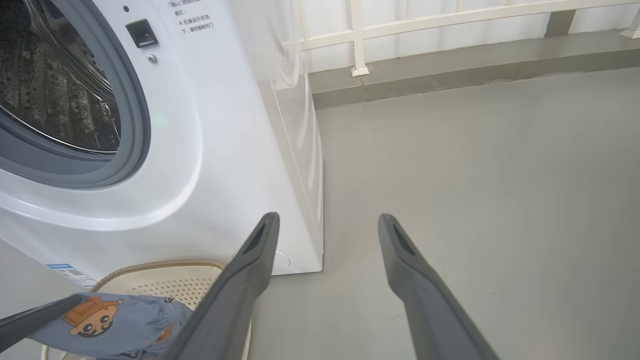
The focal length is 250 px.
Query: Along the viewing direction, how far away is the white railing at [402, 27]?
A: 138.2 cm
B: 89.7 cm
Result: B: 89.7 cm
Query: Is the raised ledge at [452, 72] in excess of 70 cm from the lens?
A: Yes
B: No
Result: A: Yes
Query: How far does the spot at [226, 229] lie from the point of view of this shot?
A: 24.5 cm
B: 60.7 cm
C: 95.4 cm
D: 38.6 cm
Result: D: 38.6 cm
Query: How far is it from the spot at [540, 230] over to the white railing at [402, 27]?
A: 38.3 cm
B: 18.4 cm
C: 79.8 cm
Result: C: 79.8 cm
Query: Tell me the distance between the camera and the spot at [343, 198].
A: 6.5 cm
B: 63.2 cm
C: 13.9 cm
D: 29.6 cm
Result: B: 63.2 cm
Query: Are the camera and the steel drum at [47, 84] separated by more than 100 cm?
A: Yes
B: No
Result: B: No
Query: What distance separates the spot at [540, 230] from the camera?
A: 33.1 cm
B: 46.5 cm
Result: B: 46.5 cm
